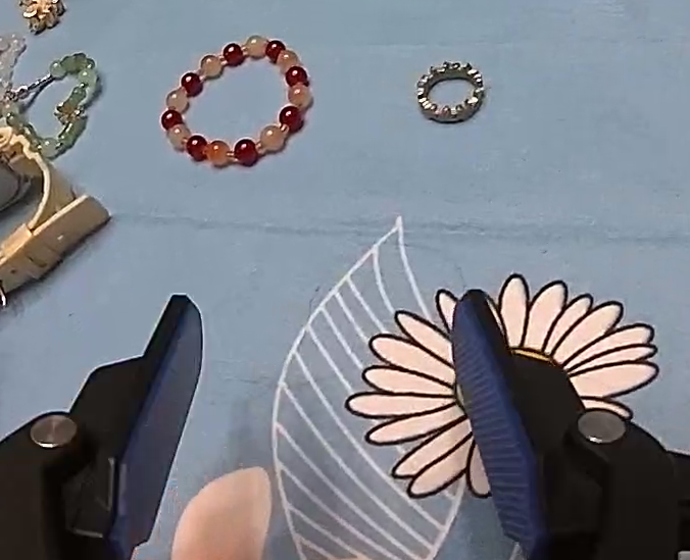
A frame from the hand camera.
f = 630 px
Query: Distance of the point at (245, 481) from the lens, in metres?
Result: Around 0.159 m
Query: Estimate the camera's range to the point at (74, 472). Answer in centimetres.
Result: Around 7.7 cm
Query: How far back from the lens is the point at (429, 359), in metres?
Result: Around 0.161 m
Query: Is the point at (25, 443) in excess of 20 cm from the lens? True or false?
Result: False
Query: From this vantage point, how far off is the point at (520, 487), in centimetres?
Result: Around 8.1 cm
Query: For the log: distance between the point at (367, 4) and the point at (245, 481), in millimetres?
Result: Around 177 mm
